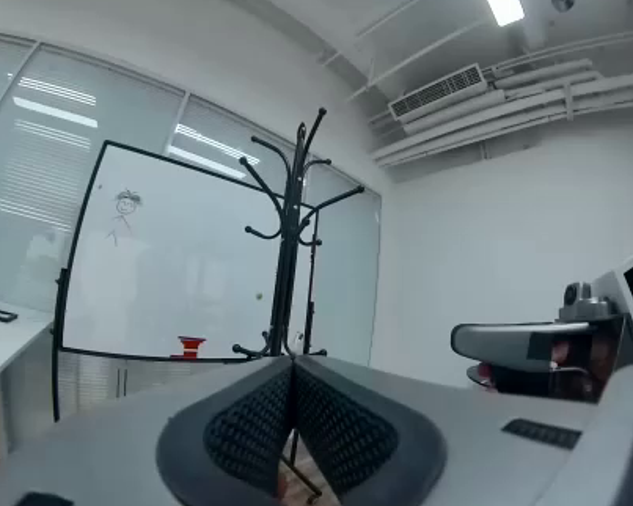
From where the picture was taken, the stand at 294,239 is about 639 mm away.
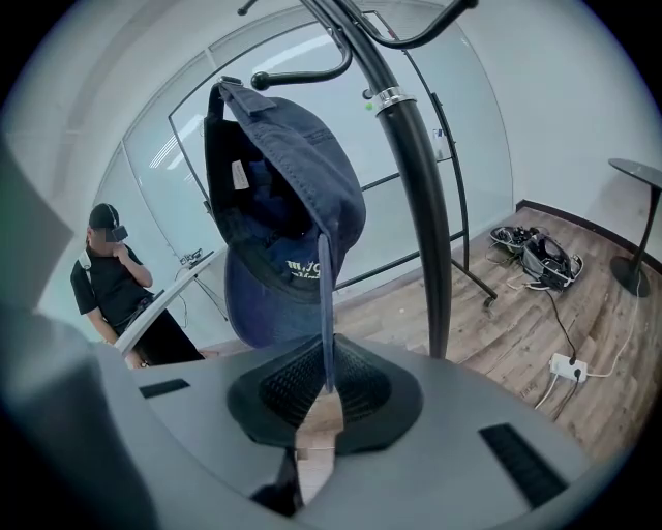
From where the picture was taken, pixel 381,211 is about 1018 mm away.
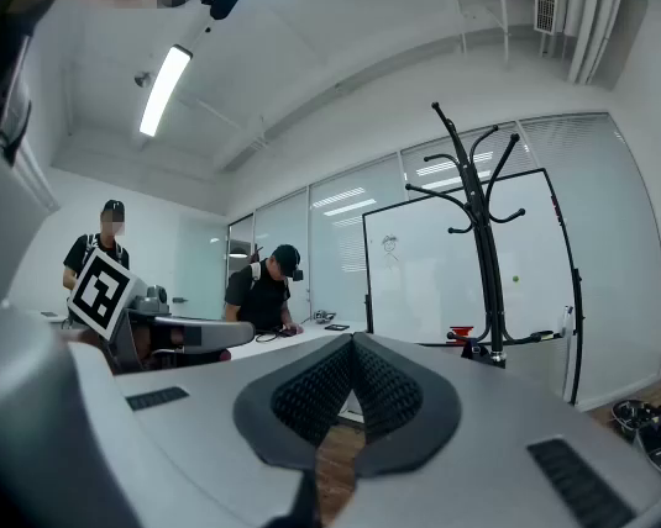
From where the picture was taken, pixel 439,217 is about 916 mm away.
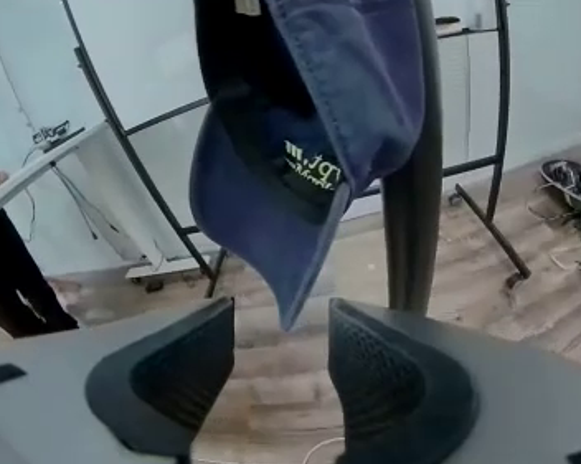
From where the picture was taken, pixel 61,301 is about 1443 mm away.
